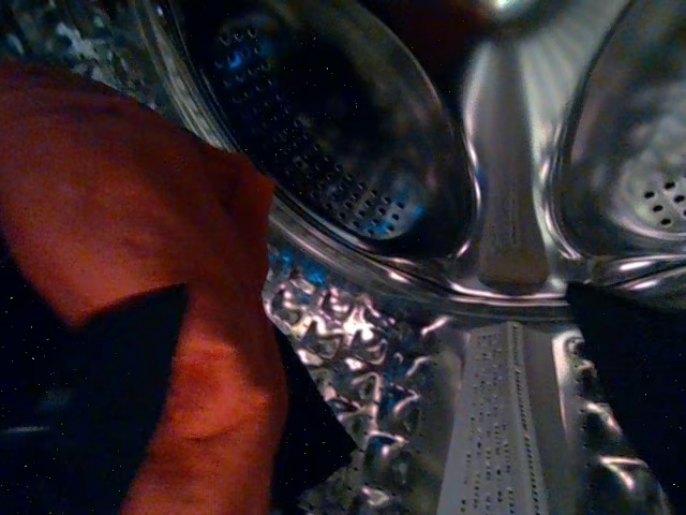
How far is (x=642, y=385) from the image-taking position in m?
0.074

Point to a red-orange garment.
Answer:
(140, 269)

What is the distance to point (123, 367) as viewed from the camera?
0.245 feet

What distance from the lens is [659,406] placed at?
0.070m

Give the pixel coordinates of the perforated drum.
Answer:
[449, 376]
